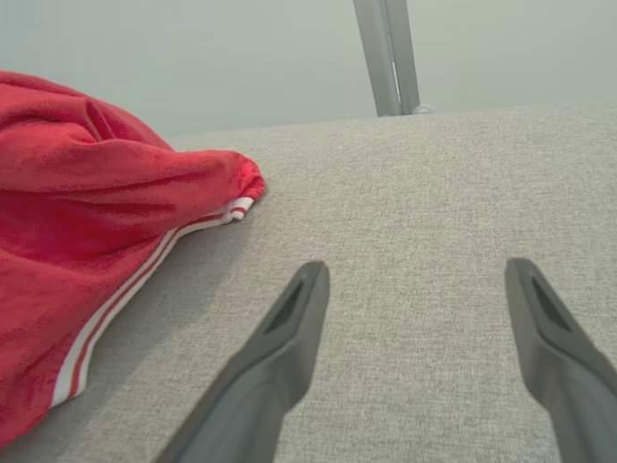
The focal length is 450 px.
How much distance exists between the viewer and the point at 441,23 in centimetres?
57.3

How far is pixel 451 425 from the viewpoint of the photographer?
0.154m

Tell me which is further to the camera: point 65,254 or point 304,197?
point 304,197

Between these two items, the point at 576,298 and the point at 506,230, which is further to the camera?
the point at 506,230

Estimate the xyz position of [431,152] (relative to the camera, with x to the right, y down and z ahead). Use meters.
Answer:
(0.085, -0.054, 0.299)

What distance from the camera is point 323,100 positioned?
0.704 meters

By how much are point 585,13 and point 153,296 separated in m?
0.579

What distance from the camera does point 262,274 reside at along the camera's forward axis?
24.7 cm

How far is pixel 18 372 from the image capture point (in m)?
0.191

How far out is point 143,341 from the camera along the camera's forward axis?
0.237 meters

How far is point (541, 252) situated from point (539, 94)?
480mm

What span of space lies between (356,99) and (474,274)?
1.745 ft

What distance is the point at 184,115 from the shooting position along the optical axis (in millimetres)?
794

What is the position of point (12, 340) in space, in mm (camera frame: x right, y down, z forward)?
(-108, 40, 184)

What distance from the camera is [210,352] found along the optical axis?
0.218 meters

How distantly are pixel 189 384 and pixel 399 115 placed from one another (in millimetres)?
560

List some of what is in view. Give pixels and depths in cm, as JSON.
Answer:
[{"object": "held garment", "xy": [32, 204], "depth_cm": 20.3}]

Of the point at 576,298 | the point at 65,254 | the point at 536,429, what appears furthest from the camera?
the point at 65,254
